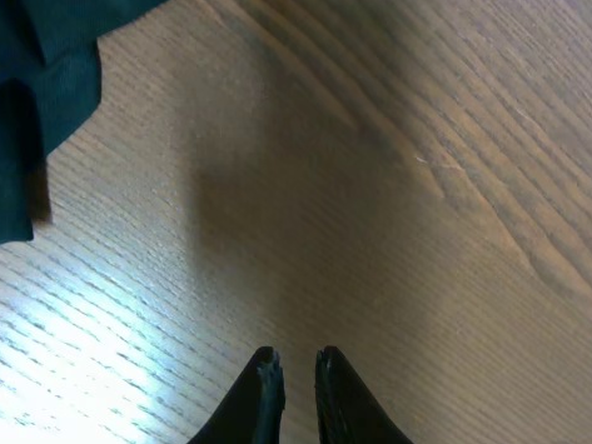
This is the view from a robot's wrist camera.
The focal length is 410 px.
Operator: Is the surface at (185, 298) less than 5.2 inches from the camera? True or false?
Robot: False
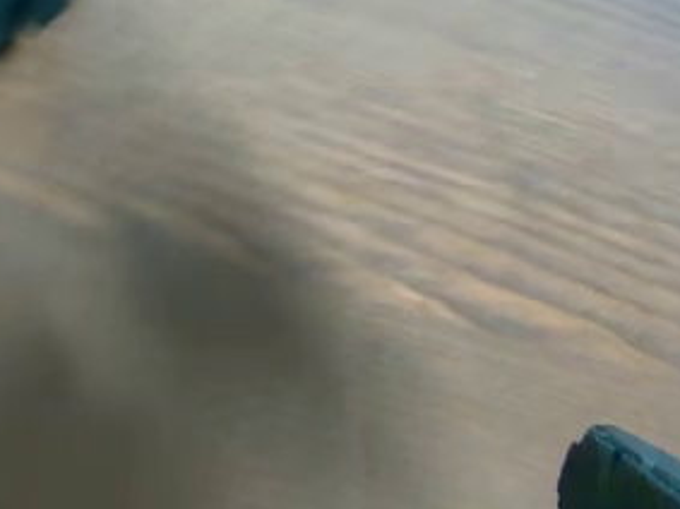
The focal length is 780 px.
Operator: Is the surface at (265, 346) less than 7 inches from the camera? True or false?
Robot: False
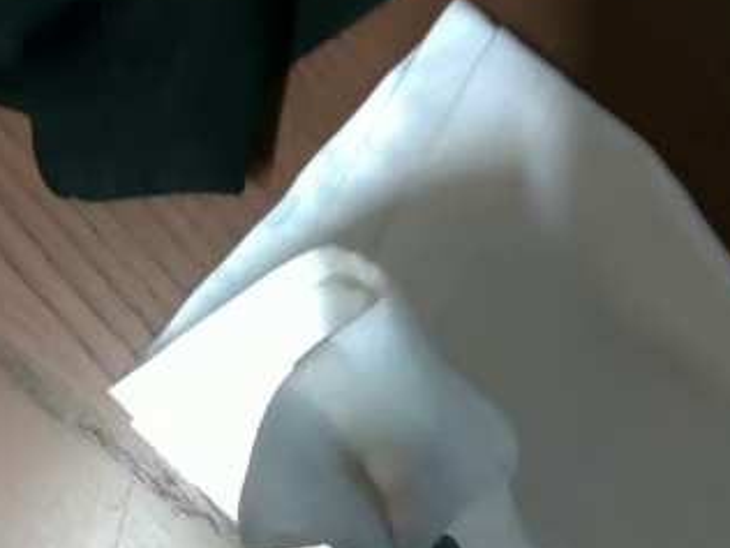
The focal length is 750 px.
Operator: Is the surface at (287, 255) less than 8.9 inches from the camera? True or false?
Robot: True
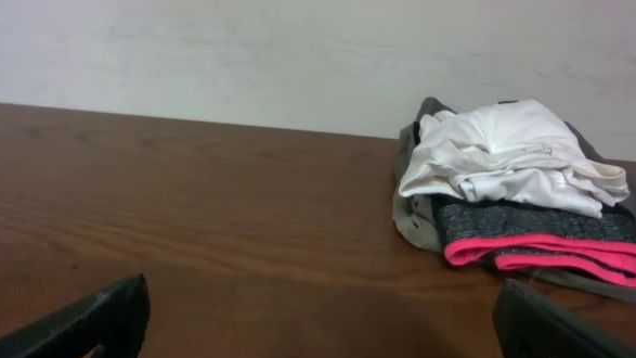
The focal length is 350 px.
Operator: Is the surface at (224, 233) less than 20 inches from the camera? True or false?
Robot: True
